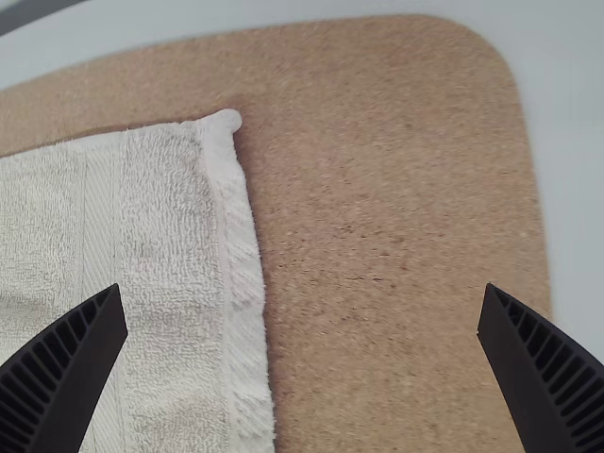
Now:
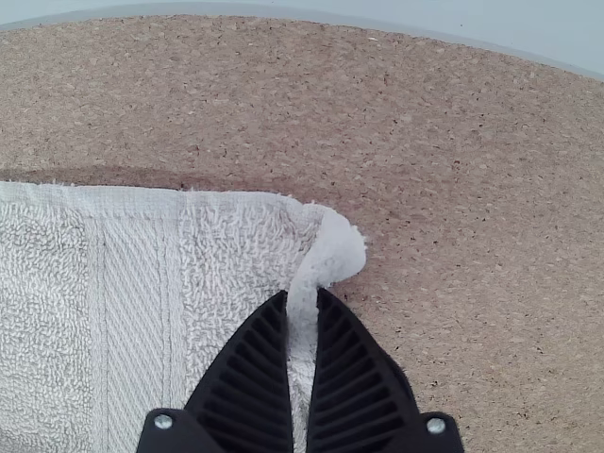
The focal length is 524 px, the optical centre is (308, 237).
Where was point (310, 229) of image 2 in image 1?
[184, 132]
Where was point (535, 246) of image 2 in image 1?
[328, 114]
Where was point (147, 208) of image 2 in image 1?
[105, 142]
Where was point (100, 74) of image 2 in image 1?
[87, 81]
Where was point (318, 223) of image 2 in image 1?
[189, 127]
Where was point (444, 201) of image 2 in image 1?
[263, 100]
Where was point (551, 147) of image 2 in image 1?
[335, 56]
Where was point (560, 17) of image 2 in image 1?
out of view
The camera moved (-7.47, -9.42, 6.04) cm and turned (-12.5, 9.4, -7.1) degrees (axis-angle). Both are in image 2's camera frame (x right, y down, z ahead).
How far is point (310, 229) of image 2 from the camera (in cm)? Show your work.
In image 1: (184, 132)
Lens distortion: small
Without the rotation = (184, 132) rotated by (12.5, -9.4, 7.1) degrees = (99, -27)
Shift in y = -27 − 229 = -256 px
Pixels from centre = -27 − 237 = -264 px
Depth = (focal length × move down − pixels from centre × move ahead) ÷ shift = (524 × (-9.42) − (-264) × 6.04) ÷ (-256) = (-4936.08 − (-1594.56)) ÷ (-256) = -3341.52 ÷ (-256) = 13.1 cm
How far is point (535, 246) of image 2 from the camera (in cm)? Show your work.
In image 1: (328, 114)
Lens distortion: too large to triangulate
Estimated depth ≈ 12.5 cm
